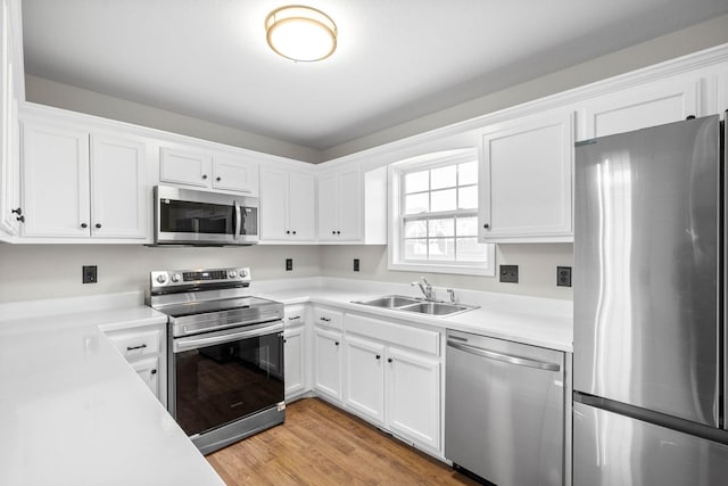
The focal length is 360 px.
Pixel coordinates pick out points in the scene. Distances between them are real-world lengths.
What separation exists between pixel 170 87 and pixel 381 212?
1.88 metres

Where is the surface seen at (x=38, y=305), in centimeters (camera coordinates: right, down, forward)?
(-212, 41, 235)

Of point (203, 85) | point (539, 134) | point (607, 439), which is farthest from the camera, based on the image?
point (203, 85)

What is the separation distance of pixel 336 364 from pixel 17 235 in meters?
2.16

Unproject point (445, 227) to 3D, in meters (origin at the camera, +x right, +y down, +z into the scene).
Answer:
(0.68, -0.13, 3.01)

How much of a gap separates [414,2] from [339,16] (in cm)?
36

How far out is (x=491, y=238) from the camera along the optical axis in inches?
88.7

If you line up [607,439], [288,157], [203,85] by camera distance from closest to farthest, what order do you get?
[607,439] < [203,85] < [288,157]

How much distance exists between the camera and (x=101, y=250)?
8.55 feet

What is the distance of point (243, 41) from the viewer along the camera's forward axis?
196 cm

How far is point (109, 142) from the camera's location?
2387 millimetres

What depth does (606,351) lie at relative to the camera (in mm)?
1455

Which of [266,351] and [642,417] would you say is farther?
[266,351]

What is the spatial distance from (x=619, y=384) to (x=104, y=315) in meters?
2.81

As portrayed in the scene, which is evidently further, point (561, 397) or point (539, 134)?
point (539, 134)

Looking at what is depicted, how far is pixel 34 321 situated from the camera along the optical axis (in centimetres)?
215

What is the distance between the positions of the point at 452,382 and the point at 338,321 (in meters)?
1.04

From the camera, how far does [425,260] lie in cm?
311

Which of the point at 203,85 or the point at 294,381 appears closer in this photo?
the point at 203,85

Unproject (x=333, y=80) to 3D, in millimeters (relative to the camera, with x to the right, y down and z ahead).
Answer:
(-203, -1095, 2424)

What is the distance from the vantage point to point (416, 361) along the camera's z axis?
2.24 m

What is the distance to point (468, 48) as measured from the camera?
81.0 inches

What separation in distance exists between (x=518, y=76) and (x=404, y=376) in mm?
2111
